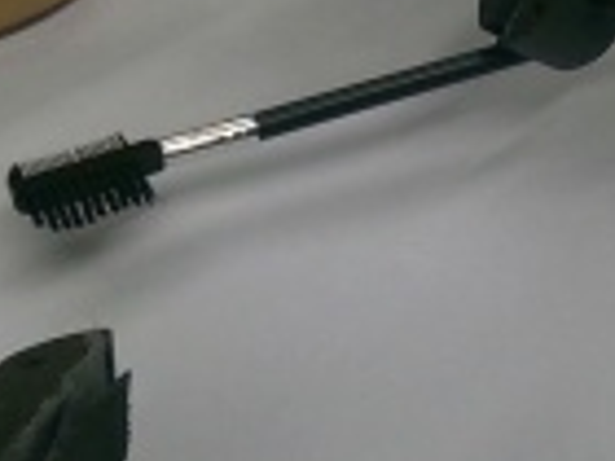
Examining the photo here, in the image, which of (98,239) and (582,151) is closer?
(98,239)

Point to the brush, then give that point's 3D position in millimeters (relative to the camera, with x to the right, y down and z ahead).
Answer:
(292, 116), at (-3, -24, 210)

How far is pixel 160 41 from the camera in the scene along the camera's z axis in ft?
0.83

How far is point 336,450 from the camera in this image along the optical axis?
17.4 cm

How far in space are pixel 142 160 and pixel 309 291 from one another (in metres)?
0.04

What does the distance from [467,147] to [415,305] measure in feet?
0.18

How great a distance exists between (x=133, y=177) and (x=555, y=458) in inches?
3.97

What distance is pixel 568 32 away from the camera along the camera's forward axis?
21.4cm

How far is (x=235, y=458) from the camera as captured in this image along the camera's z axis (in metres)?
0.17

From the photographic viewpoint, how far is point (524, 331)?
0.20m

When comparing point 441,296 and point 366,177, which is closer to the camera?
point 441,296

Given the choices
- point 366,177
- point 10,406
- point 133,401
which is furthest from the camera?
point 366,177

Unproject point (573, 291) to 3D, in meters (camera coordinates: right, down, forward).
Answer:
(0.058, 0.014, 0.206)

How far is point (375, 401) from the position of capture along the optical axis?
0.18 meters

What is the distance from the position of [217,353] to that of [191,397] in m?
0.01

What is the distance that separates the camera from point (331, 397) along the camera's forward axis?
7.18 inches

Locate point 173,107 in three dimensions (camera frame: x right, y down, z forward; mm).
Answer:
(-32, -29, 237)

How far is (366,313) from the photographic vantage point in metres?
0.20
